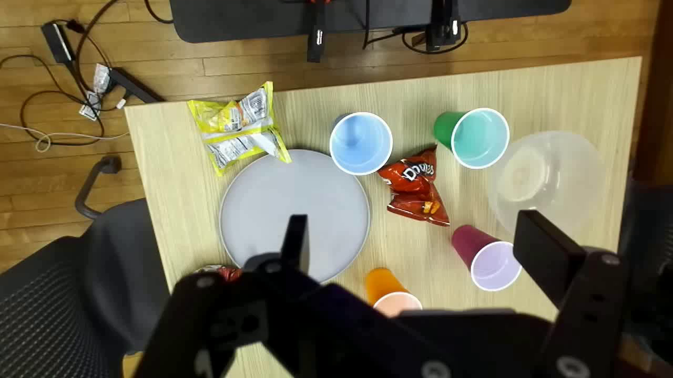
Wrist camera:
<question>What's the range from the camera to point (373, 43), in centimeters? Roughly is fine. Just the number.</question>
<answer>137</answer>
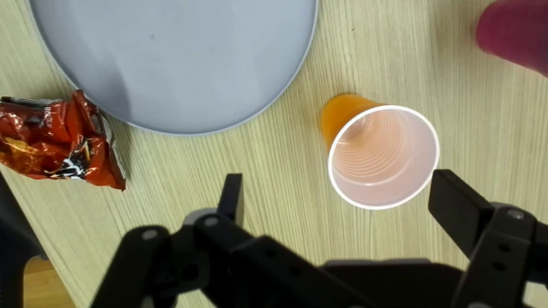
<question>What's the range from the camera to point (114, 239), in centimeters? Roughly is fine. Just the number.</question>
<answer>43</answer>
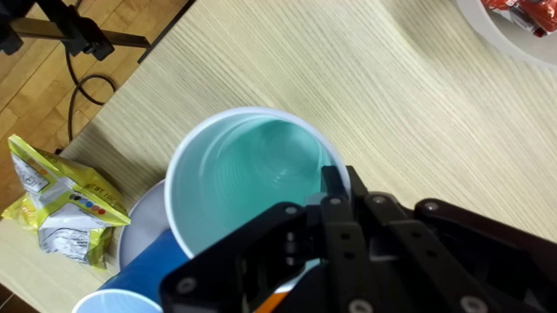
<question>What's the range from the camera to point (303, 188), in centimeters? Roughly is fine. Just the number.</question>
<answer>26</answer>
